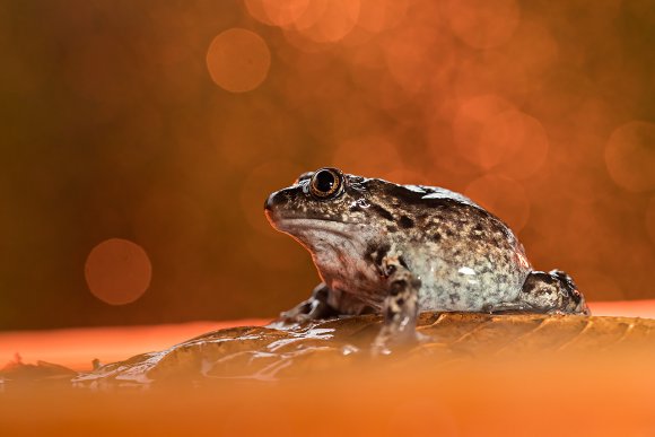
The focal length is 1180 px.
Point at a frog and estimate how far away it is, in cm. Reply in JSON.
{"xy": [409, 255], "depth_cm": 17.9}
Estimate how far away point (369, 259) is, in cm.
18.0
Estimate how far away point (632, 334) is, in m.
0.157
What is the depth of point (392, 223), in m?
0.181
